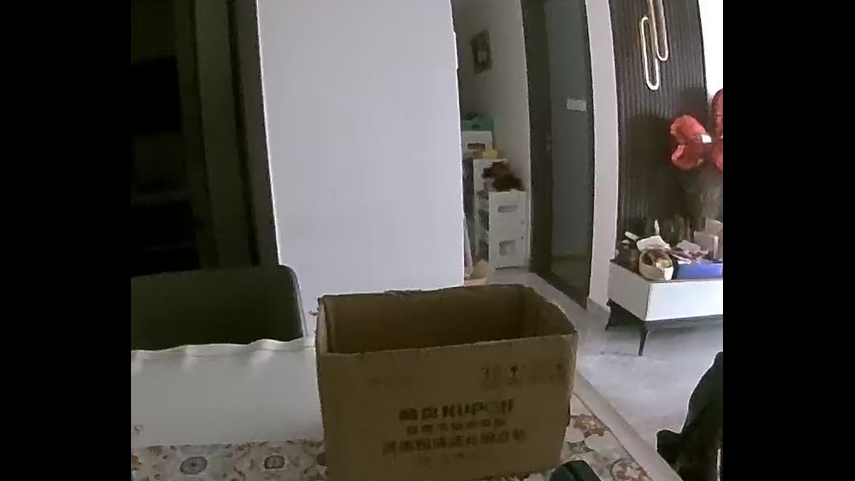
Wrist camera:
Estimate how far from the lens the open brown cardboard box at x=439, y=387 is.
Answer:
1.3 ft
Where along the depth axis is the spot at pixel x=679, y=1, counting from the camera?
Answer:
7.8 ft
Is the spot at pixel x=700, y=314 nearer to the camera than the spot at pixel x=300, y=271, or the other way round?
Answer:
the spot at pixel x=300, y=271
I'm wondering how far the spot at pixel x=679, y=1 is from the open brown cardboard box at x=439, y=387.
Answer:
9.5 ft
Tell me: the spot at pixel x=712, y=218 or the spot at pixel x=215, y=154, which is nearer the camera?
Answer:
the spot at pixel x=215, y=154
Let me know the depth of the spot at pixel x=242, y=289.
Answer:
2.7 ft
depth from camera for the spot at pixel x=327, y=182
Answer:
4.9 ft
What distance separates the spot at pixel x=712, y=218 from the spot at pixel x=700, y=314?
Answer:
1.8 ft
